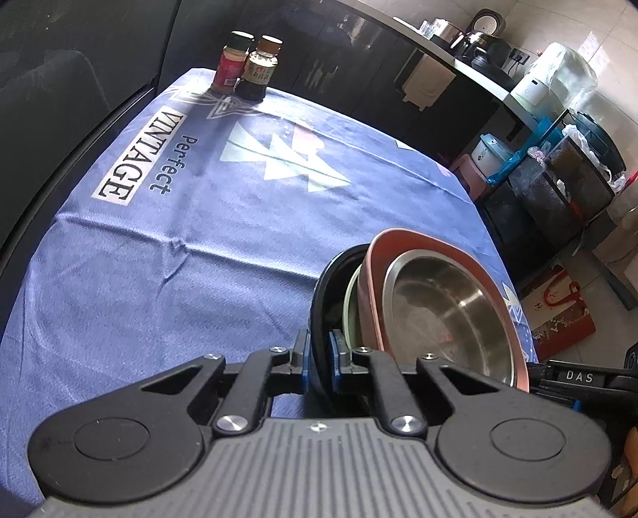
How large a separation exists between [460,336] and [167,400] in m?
0.194

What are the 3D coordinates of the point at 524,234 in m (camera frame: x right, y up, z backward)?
(0.721, 0.114, -0.866)

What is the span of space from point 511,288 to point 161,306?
49.2 centimetres

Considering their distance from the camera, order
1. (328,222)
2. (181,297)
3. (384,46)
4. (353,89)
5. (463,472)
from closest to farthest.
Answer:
(463,472) → (181,297) → (328,222) → (384,46) → (353,89)

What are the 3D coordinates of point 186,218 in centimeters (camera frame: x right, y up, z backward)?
(-10.8, 3.9, -22.6)

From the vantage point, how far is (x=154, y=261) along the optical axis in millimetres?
191

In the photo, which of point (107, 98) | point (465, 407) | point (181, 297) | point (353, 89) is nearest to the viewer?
point (465, 407)

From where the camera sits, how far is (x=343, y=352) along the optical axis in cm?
11.8

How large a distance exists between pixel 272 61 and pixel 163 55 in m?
0.359

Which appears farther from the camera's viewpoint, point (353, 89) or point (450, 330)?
point (353, 89)

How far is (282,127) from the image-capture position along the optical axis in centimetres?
38.5

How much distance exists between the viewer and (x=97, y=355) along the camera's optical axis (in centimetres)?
13.7

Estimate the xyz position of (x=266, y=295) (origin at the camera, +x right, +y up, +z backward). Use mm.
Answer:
(-39, -21, -221)

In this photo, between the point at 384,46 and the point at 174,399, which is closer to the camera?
the point at 174,399

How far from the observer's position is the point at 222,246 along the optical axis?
0.749 feet

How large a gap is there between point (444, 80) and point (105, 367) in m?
1.572

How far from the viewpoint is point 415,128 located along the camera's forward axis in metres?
1.493

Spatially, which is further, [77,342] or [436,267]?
[436,267]

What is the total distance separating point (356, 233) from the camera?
0.316 meters

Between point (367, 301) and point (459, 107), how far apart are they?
1.691 m

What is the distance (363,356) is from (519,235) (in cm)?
105.4

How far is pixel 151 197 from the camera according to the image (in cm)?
22.1

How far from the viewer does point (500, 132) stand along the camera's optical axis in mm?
1336
